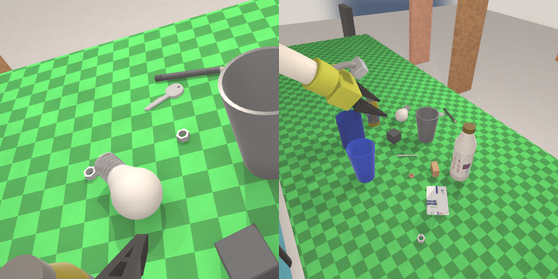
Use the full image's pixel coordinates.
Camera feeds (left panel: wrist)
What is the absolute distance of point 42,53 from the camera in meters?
2.029

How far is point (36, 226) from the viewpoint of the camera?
330mm

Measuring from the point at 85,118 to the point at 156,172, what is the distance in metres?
0.140

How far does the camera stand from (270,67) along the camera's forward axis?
0.797 ft

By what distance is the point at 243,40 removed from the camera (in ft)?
1.343

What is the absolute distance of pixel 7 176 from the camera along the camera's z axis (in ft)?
1.286

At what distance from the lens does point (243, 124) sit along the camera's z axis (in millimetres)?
215

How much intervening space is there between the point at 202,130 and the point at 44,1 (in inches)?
102.91

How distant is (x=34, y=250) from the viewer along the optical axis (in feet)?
1.025

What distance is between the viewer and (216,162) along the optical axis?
30.3 cm

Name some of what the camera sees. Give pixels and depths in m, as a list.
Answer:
- bulb (129, 187): 0.263 m
- pen (188, 74): 0.391 m
- nut (181, 133): 0.338 m
- cup (271, 91): 0.259 m
- cube (247, 255): 0.207 m
- key (169, 93): 0.385 m

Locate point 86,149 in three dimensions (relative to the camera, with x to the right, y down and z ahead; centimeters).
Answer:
(-6.1, 1.1, 37.6)

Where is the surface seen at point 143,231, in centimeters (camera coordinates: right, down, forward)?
(0.4, 8.4, 28.4)
